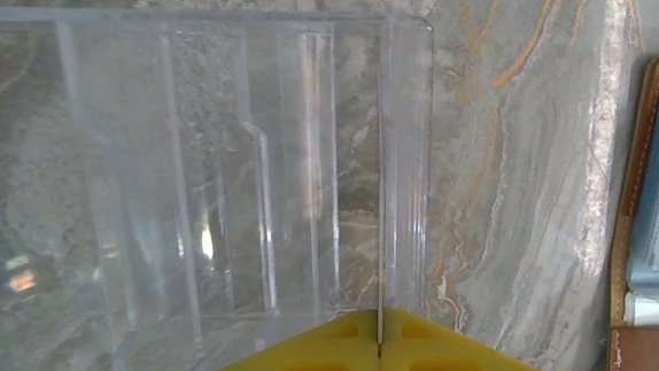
Pointing the TCP at the thin credit card at (379,333) means moving it in the image up.
